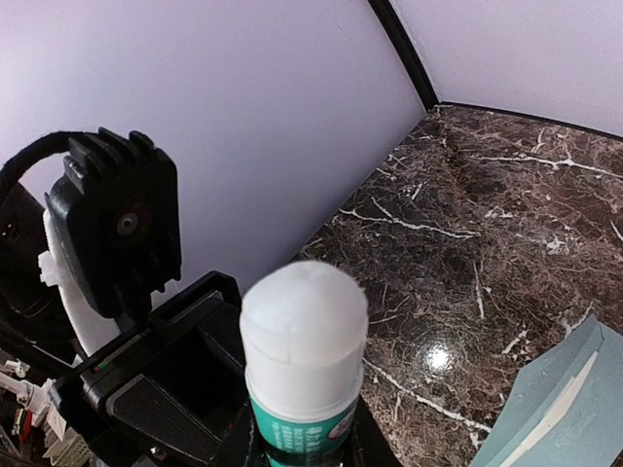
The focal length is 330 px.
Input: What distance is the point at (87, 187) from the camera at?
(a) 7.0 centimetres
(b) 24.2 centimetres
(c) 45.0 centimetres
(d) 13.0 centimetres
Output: a
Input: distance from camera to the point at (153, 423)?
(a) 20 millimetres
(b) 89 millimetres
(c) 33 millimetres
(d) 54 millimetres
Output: b
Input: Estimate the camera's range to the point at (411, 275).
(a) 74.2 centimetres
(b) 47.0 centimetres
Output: b
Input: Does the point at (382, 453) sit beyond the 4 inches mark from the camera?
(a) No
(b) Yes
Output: a
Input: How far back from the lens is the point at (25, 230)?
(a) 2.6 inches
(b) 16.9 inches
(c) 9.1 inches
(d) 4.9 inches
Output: d
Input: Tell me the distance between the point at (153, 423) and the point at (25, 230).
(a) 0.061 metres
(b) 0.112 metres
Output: b
